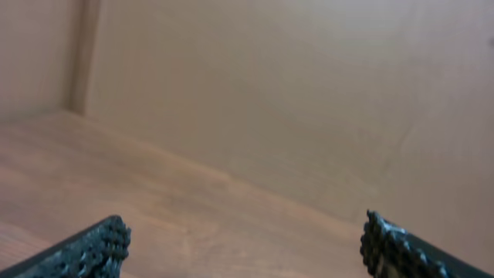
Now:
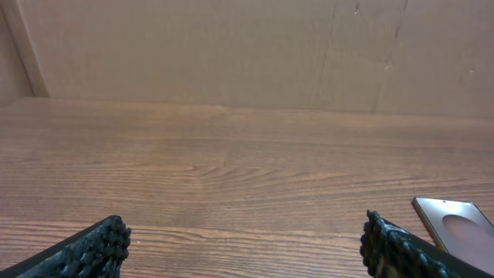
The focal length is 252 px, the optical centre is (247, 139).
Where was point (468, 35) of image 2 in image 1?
[445, 186]
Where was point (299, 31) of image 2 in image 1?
[310, 137]
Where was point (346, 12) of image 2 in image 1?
[352, 136]
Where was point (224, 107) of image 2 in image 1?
[227, 175]
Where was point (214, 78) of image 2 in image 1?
[228, 149]
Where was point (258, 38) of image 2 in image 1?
[275, 131]
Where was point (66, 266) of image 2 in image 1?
on the gripper
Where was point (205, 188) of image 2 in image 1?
[192, 256]
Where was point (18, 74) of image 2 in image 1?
[66, 89]
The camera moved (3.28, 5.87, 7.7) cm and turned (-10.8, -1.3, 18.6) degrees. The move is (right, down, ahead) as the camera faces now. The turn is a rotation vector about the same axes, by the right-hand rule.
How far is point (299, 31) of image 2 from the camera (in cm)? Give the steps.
Same point in image 1: (310, 137)
Lens distortion: small
Without the rotation = (310, 137) rotated by (10.8, 1.3, -18.6) degrees = (306, 68)
Shift in y = 68 − 31 = 37 px
Pixels from centre = 68 − 139 = -71 px
Depth = (focal length × move down − pixels from centre × move ahead) ÷ shift = (252 × 5.87 − (-71) × 7.7) ÷ 37 = (1479.24 − (-546.7)) ÷ 37 = 2025.94 ÷ 37 = 54.8 cm
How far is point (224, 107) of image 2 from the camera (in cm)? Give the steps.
Same point in image 1: (227, 175)
Lens distortion: small
Without the rotation = (227, 175) rotated by (10.8, 1.3, -18.6) degrees = (238, 132)
Shift in y = 132 − 107 = 25 px
Pixels from centre = 132 − 139 = -7 px
Depth = (focal length × move down − pixels from centre × move ahead) ÷ shift = (252 × 5.87 − (-7) × 7.7) ÷ 25 = (1479.24 − (-53.9)) ÷ 25 = 1533.14 ÷ 25 = 61.3 cm
